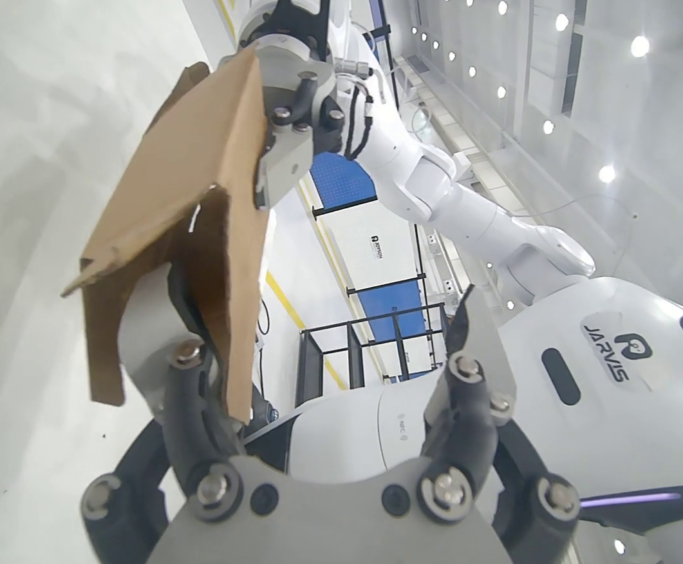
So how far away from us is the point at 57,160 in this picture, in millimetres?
About 219 mm.

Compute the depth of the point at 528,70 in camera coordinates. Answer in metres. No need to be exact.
The camera is 4.35 m from the point at 528,70.

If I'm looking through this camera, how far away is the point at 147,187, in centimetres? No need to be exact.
10 cm from the camera.

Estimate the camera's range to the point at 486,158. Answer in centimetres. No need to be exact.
Its depth is about 565 cm.

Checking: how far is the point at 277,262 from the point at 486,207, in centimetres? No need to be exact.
My estimate is 189 cm.

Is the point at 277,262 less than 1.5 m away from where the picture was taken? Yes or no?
no

